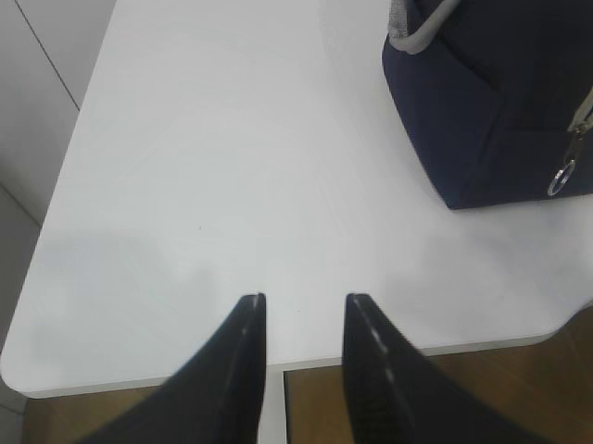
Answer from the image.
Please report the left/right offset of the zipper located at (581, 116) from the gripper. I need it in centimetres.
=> right: 18.3 cm
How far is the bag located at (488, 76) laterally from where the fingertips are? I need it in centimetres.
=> right: 12.4 cm
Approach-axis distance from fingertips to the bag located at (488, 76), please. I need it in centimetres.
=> 21.6 cm
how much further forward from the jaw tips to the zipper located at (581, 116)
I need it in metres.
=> 0.203 m
